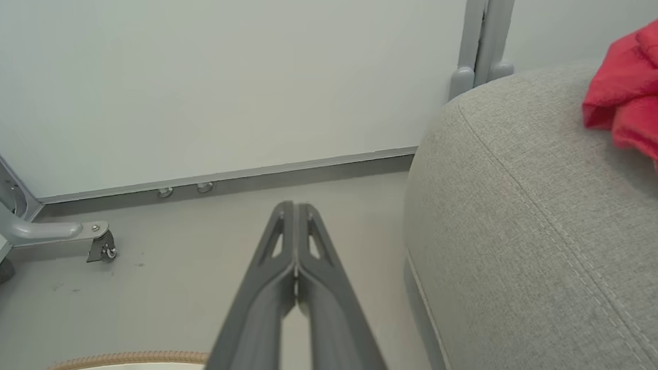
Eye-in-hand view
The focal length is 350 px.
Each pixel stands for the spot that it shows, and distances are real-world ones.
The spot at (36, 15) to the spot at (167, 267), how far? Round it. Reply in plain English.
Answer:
Around 50 centimeters.
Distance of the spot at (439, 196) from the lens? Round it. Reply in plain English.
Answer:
36 centimeters, roughly.
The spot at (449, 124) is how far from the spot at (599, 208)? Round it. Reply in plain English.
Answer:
I get 17 centimeters.
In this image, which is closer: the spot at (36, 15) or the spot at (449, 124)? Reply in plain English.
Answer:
It looks like the spot at (449, 124) is nearer.
